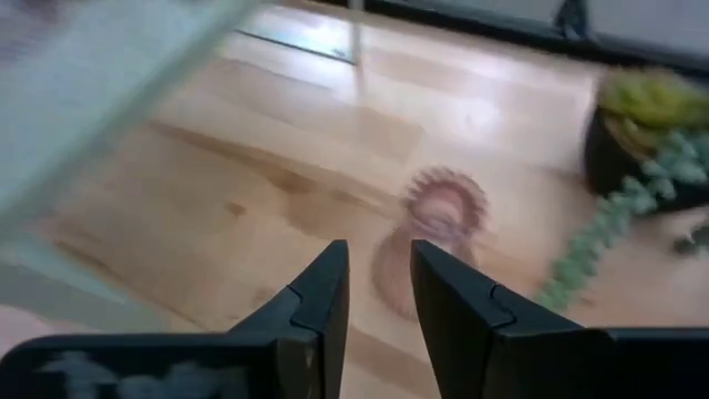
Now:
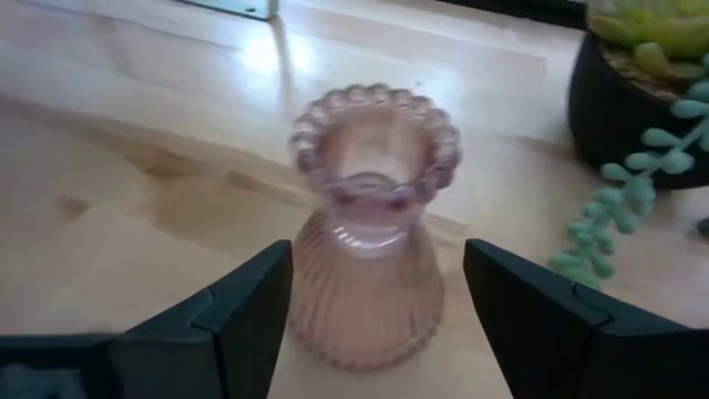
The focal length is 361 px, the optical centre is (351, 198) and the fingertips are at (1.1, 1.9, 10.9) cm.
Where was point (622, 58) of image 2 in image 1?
[616, 125]
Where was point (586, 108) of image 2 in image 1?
[591, 155]
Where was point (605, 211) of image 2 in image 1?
[595, 230]
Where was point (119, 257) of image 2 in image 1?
[270, 244]
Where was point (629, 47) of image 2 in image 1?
[622, 116]
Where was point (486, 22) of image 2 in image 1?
[533, 64]
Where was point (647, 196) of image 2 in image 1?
[624, 224]
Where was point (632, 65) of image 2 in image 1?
[621, 132]
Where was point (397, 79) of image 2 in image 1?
[450, 114]
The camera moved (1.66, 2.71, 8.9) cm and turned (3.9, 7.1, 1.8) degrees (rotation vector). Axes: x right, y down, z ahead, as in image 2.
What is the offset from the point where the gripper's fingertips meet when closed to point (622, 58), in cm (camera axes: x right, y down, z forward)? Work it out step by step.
Match in image 1: (616, 125)
Lens distortion: small
With the camera's turn undone = (616, 125) rotated by (-3.9, -7.1, -1.8) degrees = (548, 148)
Parallax in y = 148 - 58 = 90 px
Pixels from centre = 148 - 198 = -50 px
Depth = (focal length * move down - pixels from centre * move ahead) / parallax = (361 * 2.71 - (-50) * 8.9) / 90 = (978.31 - (-445)) / 90 = 1423.31 / 90 = 15.8 cm
Right of the camera: about 12.0 cm
Down from the camera: about -6.2 cm
From the fingertips = (right, down, depth) - fingertips = (12.0, -6.2, 15.8) - (1.1, 1.9, 10.9) = (10.9, -8.1, 4.9) cm
If I closed now, would that point be between the fingertips? no
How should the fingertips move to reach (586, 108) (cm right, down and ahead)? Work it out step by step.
Match in image 1: (591, 155)
Lens distortion: small
With the camera's turn undone = (591, 155) rotated by (-3.9, -7.1, -1.8) degrees = (529, 176)
Parallax in y = 176 - 108 = 68 px
Pixels from centre = 176 - 198 = -22 px
Depth = (focal length * move down - pixels from centre * move ahead) / parallax = (361 * 2.71 - (-22) * 8.9) / 68 = (978.31 - (-195.8)) / 68 = 1174.11 / 68 = 17.3 cm
Right of the camera = (x - centre x) * depth / focal length = (586 - 351) * 17.3 / 361 = 11.3 cm
Down from the camera = (y - centre y) * depth / focal length = (108 - 198) * 17.3 / 361 = -4.3 cm
From the fingertips = (right, down, depth) - fingertips = (11.3, -4.3, 17.3) - (1.1, 1.9, 10.9) = (10.2, -6.2, 6.4) cm
If I closed now, would that point be between the fingertips? no
